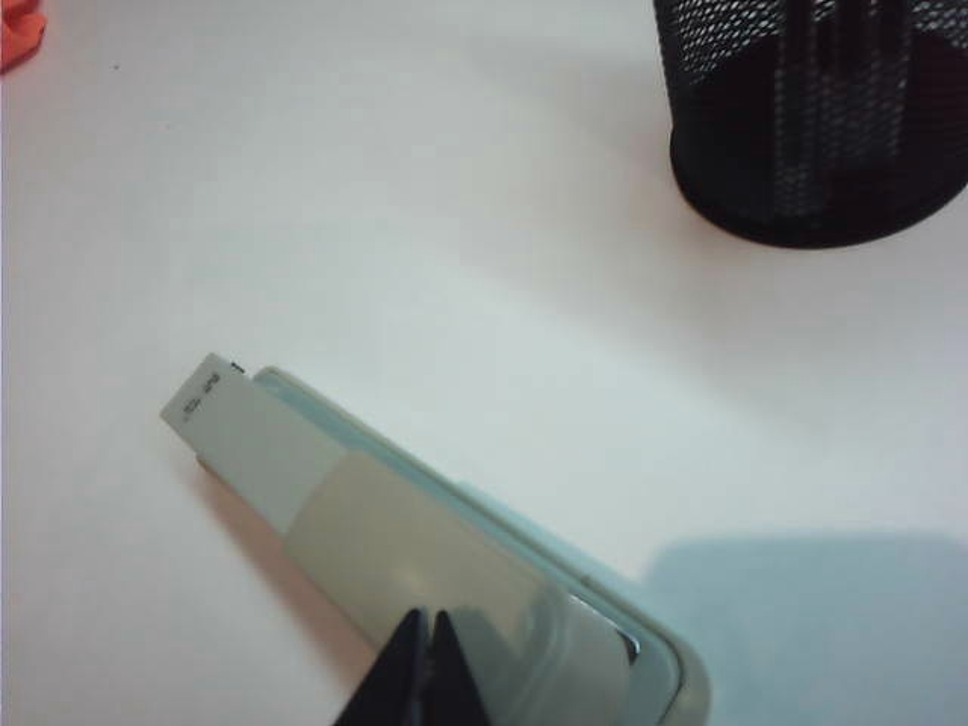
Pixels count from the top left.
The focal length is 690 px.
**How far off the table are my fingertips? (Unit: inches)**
about 2.8in

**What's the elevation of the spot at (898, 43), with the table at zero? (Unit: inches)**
about 2.0in

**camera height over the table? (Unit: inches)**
about 6.4in

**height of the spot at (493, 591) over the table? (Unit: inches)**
about 2.2in

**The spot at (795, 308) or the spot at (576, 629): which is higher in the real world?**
the spot at (576, 629)

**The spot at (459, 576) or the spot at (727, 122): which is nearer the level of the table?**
the spot at (727, 122)

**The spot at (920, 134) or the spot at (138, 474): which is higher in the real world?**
the spot at (920, 134)

